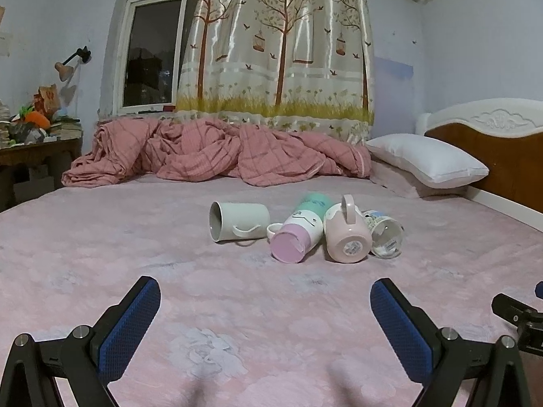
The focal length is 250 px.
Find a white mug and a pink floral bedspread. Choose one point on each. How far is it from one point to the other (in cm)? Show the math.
White mug: pixel (240, 221), depth ≈ 48.7 cm
Pink floral bedspread: pixel (61, 259), depth ≈ 34.4 cm
Offset across the image ≈ 33.7 cm
Depth offset = 48.7 - 34.4 = 14.3 cm
Distance = sqrt(offset across the image^2 + depth offset^2) = sqrt(33.7^2 + 14.3^2) = 36.6 cm
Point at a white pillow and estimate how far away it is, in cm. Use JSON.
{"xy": [427, 160], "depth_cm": 88.3}
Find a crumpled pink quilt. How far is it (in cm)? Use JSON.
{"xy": [207, 154], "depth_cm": 110.3}
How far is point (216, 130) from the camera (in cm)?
120.6
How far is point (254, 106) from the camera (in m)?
1.405
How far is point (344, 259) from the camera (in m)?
0.430
